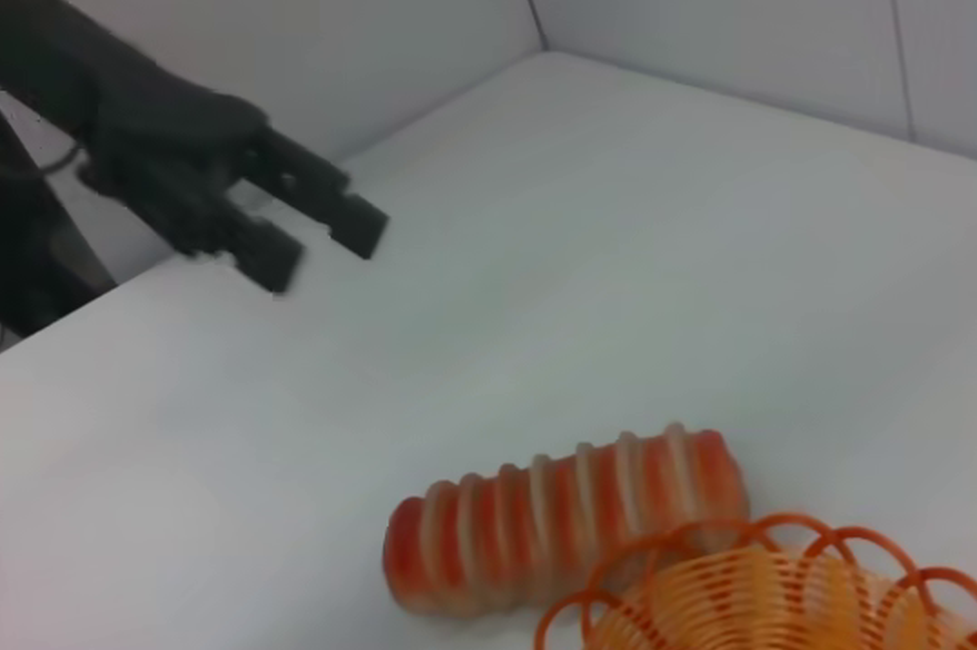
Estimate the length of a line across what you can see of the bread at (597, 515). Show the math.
True size ≈ 14.2 cm
Opposite edges: (386, 572), (742, 477)
Size in pixels = sqrt((742 - 386)^2 + (572 - 477)^2) = 368 px
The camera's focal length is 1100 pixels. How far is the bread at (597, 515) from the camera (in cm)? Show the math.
Distance = focal length * true size / size in pixels = 1100 * 14.2 / 368 = 42.4 cm
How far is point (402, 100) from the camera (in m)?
0.891
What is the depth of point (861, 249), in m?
0.541
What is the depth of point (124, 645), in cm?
50.5
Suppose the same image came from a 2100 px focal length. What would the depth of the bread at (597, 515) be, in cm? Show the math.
Distance = focal length * true size / size in pixels = 2100 * 14.2 / 368 = 81.0 cm
